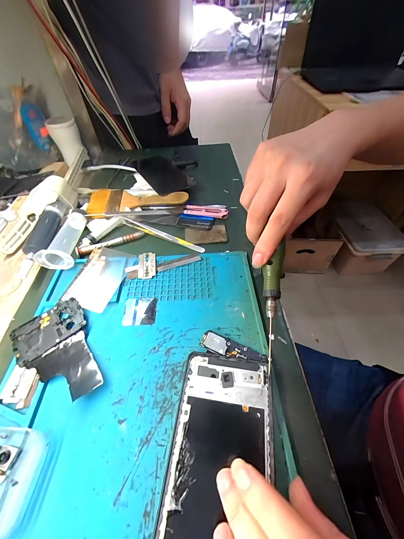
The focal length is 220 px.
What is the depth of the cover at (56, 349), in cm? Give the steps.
Edges: (48, 310), (74, 400)
True size ≈ 9.2 cm
Size in pixels = √((74 - 48)² + (400 - 310)²) = 94 px
Depth = focal length · true size / size in pixels = 220 · 9.2 / 94 = 21.5 cm
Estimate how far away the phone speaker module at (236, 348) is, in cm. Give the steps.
Edges: (202, 336), (266, 361)
True size ≈ 6.6 cm
Size in pixels = √((266 - 202)² + (361 - 336)²) = 69 px
Depth = focal length · true size / size in pixels = 220 · 6.6 / 69 = 21.0 cm
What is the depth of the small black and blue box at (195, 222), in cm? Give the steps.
Edges: (177, 220), (213, 224)
True size ≈ 5.6 cm
Size in pixels = √((213 - 177)² + (224 - 220)²) = 36 px
Depth = focal length · true size / size in pixels = 220 · 5.6 / 36 = 34.2 cm
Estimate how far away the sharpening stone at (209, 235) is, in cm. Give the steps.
Edges: (184, 237), (227, 233)
True size ≈ 6.3 cm
Size in pixels = √((227 - 184)² + (237 - 233)²) = 43 px
Depth = focal length · true size / size in pixels = 220 · 6.3 / 43 = 32.2 cm
